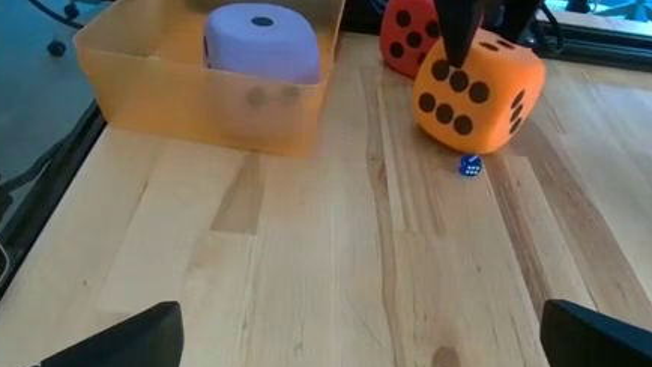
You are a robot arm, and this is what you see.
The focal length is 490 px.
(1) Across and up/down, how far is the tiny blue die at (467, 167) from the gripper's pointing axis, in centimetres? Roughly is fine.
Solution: Go 10 cm to the right and 4 cm down.
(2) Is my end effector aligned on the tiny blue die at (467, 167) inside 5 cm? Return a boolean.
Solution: false
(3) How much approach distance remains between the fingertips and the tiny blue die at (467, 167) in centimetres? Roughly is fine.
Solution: Something like 30 cm.
